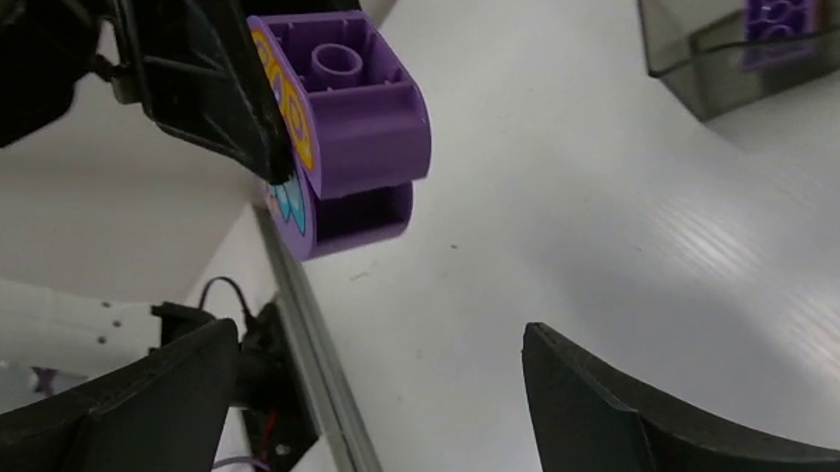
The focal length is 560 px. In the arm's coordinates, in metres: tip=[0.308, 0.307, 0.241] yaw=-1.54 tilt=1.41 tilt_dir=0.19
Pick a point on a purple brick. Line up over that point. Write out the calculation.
Purple brick: pixel (781, 0)
Going straight down, the gripper lands at: (692, 435)
Gap right in the image ≈ 0.107 m
Gap up in the image ≈ 0.212 m
Image right, in the arm's axes = (cos(yaw), sin(yaw)) = (cos(-1.54), sin(-1.54)) = (0.031, -1.000)
Image up, in the arm's axes = (-sin(yaw), cos(yaw)) = (1.000, 0.031)
Move = gap right · image right + gap up · image up = 0.107 · (0.031, -1.000) + 0.212 · (1.000, 0.031) = (0.215, -0.100) m
Goal = tip + move = (0.308, 0.307) + (0.215, -0.100) = (0.523, 0.207) m
Distance to move = √(0.215² + (-0.100)²) = 0.237 m
Lined up to begin with (within 0.02 m)? 0.237 ≥ 0.02, so no
